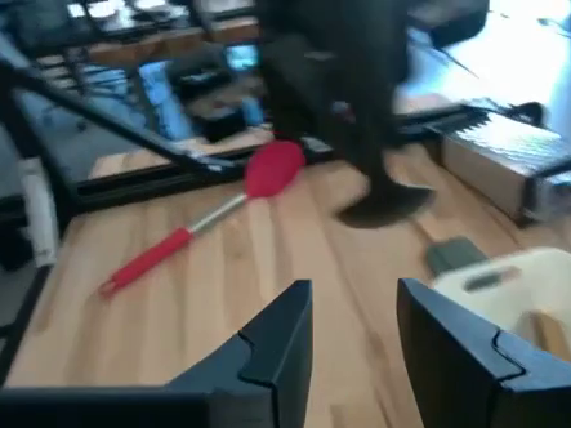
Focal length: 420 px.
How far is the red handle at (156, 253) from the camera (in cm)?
50.6
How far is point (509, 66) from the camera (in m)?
3.069
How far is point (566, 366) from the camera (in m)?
0.063
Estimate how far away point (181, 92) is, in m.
0.231
